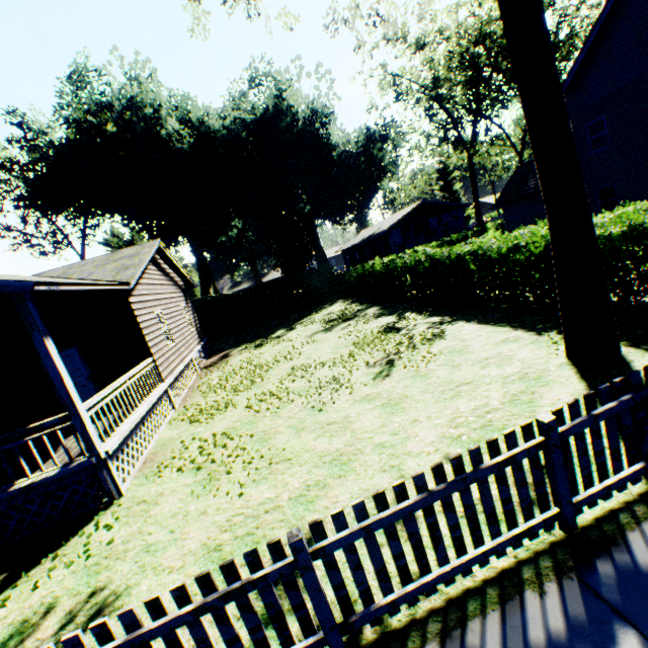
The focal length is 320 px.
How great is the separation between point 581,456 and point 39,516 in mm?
9981

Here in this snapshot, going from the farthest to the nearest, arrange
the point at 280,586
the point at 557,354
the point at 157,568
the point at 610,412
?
the point at 557,354 → the point at 157,568 → the point at 280,586 → the point at 610,412

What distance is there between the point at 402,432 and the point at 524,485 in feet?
9.14

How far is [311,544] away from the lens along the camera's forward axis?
4109 millimetres

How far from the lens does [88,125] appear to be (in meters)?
32.5

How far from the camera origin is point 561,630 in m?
2.49

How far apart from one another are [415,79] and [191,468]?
40571mm

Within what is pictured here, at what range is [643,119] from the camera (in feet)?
50.9

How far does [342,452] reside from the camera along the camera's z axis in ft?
19.2

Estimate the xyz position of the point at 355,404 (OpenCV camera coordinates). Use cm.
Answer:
(74, 187, 752)

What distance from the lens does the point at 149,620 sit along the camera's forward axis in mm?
3791

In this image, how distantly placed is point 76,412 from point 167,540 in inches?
125

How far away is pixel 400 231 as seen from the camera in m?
38.2

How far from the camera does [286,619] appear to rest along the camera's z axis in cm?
273

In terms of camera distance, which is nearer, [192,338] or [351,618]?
[351,618]

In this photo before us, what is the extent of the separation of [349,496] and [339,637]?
6.45 feet

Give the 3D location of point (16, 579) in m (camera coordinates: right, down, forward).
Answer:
(-4.97, 4.13, 5.24)

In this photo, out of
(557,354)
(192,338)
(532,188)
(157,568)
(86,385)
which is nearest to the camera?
(157,568)

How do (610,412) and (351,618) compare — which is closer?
(351,618)

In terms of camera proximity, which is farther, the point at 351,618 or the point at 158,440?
the point at 158,440

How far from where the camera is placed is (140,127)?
39250 millimetres

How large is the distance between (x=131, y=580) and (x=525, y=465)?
5.58m

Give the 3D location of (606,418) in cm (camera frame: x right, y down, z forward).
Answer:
(285, 95, 327)
